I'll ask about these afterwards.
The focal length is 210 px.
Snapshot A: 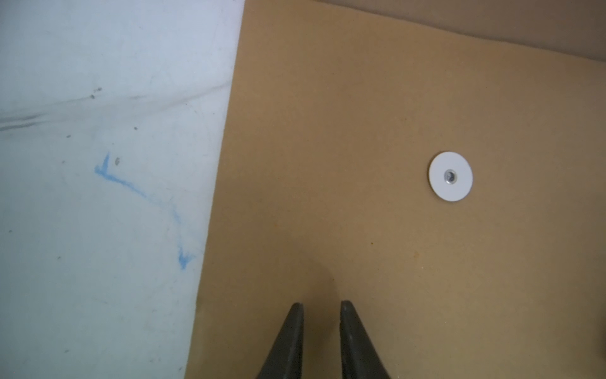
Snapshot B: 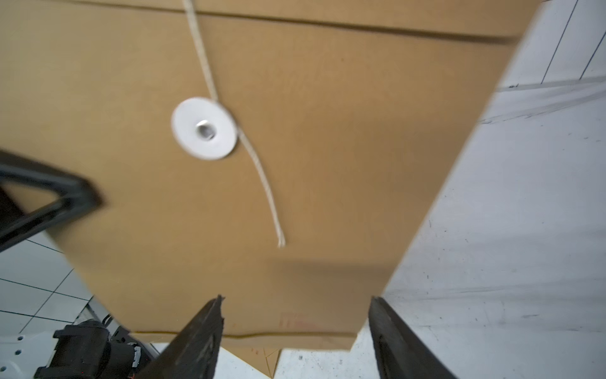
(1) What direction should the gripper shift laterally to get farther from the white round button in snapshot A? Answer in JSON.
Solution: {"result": "left"}
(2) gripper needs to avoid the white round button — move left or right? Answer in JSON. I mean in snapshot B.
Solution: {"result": "right"}
